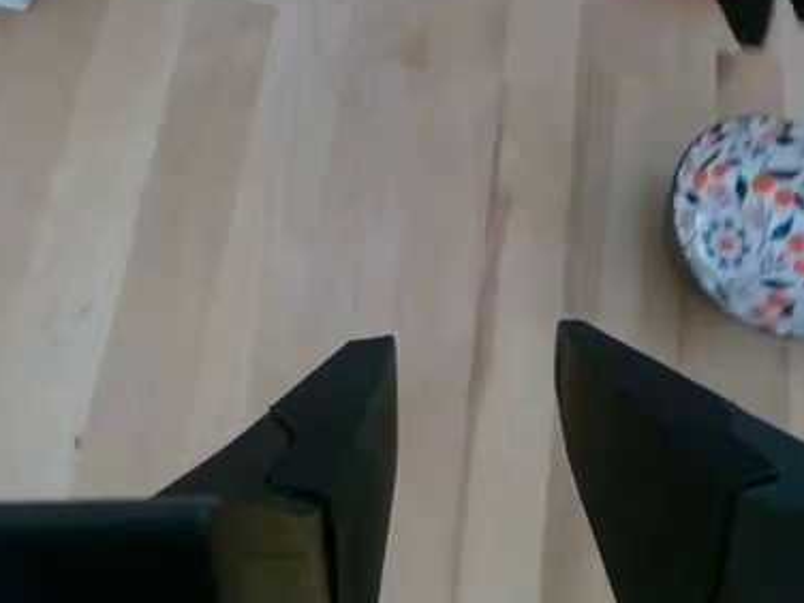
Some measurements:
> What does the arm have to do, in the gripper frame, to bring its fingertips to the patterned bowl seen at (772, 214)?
Shift 20.3 cm to the right, 7.6 cm down and 28.5 cm forward.
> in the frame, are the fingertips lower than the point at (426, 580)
No.
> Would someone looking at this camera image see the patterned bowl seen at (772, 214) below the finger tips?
No.
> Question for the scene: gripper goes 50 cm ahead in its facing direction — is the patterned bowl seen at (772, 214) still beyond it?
No
